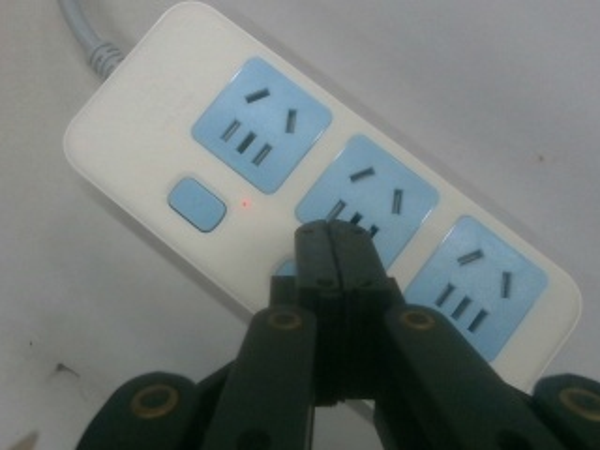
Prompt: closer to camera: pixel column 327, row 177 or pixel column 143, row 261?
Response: pixel column 327, row 177

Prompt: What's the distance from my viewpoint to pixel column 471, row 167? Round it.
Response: about 16 centimetres

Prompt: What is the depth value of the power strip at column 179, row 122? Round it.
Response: about 13 centimetres

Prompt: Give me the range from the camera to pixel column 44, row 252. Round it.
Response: about 15 centimetres

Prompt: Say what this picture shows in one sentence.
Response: A black robotic gripper is held over a white power strip with blue socket panels lying on a pale surface.

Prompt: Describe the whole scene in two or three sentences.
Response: A white power strip with three light blue socket panels lies diagonally on a pale grey surface, with a grey cable leaving its upper left end. A blue button and a small red light sit beside the sockets, and nothing is plugged into the sockets that can be seen. A dark gripper reaches in from the bottom and covers part of the strip.

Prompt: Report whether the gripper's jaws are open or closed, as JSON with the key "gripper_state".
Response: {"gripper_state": "closed"}

